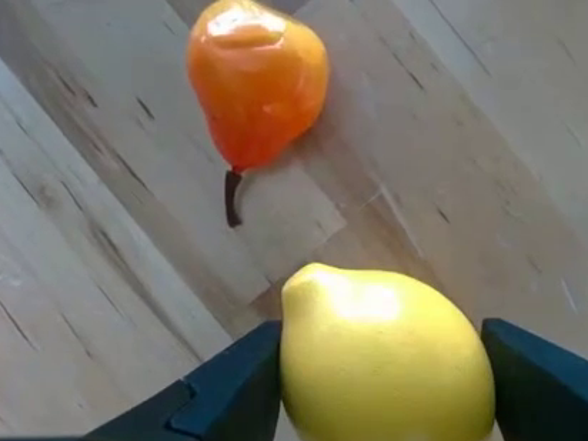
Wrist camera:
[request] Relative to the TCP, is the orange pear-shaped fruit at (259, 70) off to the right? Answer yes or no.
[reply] No
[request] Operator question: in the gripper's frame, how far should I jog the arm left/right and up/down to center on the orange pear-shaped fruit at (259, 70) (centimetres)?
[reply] Aligning the claw with the orange pear-shaped fruit at (259, 70) in the tool frame takes 2.9 centimetres to the left and 5.8 centimetres up.
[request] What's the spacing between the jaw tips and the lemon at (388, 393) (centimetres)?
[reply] The gap between the jaw tips and the lemon at (388, 393) is about 2.5 centimetres.
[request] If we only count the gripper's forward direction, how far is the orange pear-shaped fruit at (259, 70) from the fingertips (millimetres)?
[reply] Counting only the direction the gripper points, the orange pear-shaped fruit at (259, 70) is ahead of the jaw tips by 6 millimetres.
